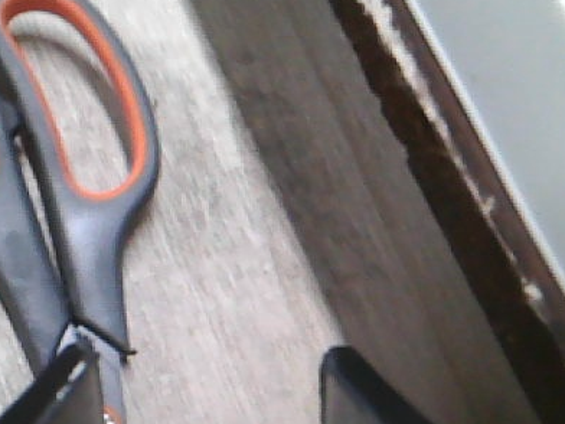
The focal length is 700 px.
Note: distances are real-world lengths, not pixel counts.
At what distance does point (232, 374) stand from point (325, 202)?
0.066 meters

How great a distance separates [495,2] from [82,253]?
0.109 metres

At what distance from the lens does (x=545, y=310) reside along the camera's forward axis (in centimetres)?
14.2

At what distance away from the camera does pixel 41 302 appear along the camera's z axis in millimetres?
167

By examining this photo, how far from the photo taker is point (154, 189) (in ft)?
0.665

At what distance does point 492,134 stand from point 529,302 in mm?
34

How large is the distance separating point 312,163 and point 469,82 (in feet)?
0.292

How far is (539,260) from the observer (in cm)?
14.5

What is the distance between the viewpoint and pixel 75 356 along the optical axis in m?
0.106

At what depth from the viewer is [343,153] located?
0.242 m

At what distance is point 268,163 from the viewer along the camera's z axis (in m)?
0.226

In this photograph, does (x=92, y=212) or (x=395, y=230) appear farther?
(x=395, y=230)

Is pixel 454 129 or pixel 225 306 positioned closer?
pixel 454 129

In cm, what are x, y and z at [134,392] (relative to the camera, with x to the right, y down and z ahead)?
(-3.8, 4.6, 17.8)

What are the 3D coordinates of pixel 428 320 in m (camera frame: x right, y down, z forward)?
(0.046, 0.035, 0.232)

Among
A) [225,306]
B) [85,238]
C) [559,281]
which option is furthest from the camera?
[225,306]

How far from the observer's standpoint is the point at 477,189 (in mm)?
147

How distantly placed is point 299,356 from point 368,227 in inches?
2.07

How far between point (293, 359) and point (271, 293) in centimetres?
2.0

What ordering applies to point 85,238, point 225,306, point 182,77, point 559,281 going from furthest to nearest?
point 182,77 > point 225,306 > point 85,238 > point 559,281

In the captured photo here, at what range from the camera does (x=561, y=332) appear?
0.141 m

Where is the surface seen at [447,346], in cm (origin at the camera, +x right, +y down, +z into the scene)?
(5.2, 4.3, 23.2)

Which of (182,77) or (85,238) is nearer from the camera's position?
(85,238)
